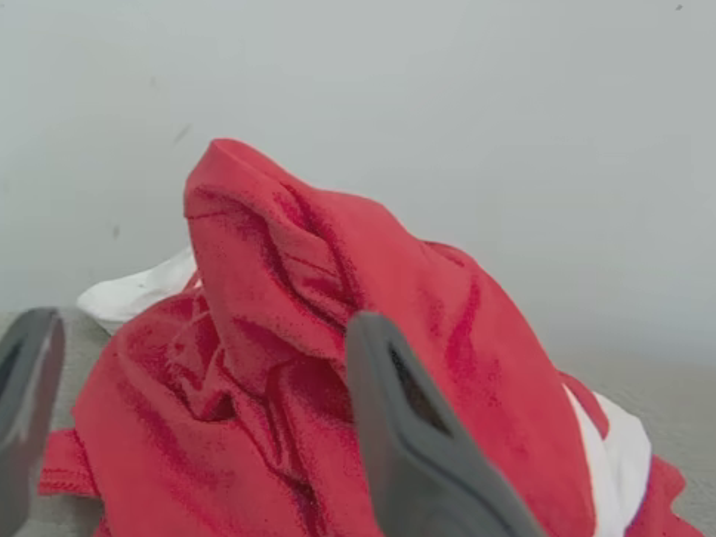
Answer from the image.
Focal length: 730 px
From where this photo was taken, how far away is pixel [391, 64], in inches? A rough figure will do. That's 22 inches.
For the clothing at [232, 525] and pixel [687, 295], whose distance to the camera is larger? Pixel [687, 295], I'd say.
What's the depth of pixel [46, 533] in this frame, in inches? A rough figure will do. Roughly 9 inches.
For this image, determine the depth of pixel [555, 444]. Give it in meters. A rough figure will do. It's 0.21 meters away.
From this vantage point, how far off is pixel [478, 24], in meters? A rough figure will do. 0.58 meters.
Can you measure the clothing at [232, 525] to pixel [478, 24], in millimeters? The distance is about 477 millimeters.
